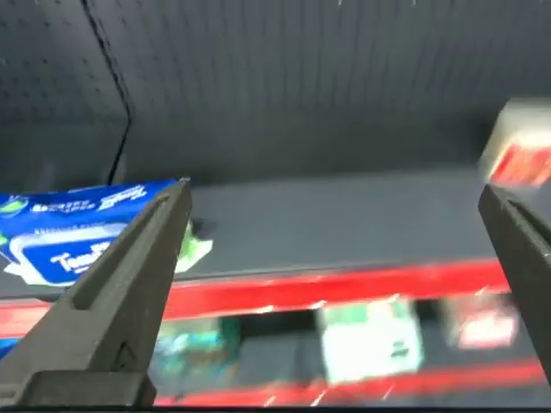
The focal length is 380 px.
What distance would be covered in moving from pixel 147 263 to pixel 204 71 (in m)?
0.515

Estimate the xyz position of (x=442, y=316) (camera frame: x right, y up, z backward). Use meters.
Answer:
(0.356, -0.234, -0.769)

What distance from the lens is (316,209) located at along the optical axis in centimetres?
45.7

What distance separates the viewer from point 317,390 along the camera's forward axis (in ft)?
2.335

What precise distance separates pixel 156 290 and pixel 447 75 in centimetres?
59.4

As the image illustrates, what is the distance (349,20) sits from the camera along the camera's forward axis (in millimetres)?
507

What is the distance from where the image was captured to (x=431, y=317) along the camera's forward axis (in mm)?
771

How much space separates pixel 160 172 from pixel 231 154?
98mm

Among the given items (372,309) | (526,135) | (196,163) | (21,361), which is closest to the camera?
(21,361)

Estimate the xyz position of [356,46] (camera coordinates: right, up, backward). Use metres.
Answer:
(0.117, 0.229, -0.533)

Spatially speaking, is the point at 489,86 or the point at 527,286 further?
the point at 489,86

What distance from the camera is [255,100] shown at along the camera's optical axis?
594mm

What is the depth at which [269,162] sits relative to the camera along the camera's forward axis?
0.520 meters

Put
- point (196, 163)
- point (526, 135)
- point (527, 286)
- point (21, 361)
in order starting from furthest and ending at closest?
point (196, 163), point (526, 135), point (527, 286), point (21, 361)

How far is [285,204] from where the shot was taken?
0.464 metres

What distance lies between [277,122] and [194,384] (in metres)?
0.521

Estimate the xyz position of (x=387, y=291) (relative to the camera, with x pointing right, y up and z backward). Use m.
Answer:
(0.126, -0.096, -0.411)

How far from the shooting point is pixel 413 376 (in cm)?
71.3

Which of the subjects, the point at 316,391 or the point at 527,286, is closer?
the point at 527,286

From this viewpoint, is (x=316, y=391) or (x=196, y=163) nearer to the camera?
(x=196, y=163)

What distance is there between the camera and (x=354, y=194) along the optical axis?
0.469 metres

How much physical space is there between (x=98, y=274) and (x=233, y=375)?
718 mm
